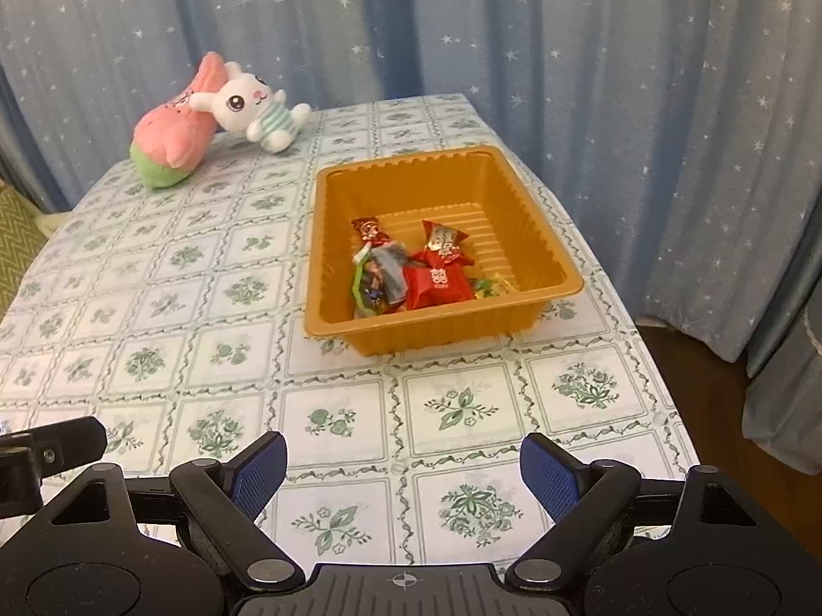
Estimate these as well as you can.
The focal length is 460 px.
**Is the claim 'the white rabbit is not on the left side of the photo' correct?**
no

**A vertical line starts at the photo's centre and slides sideways. To reach a side edge without ever crossing the white rabbit, which way should it slide, right or left?**
right

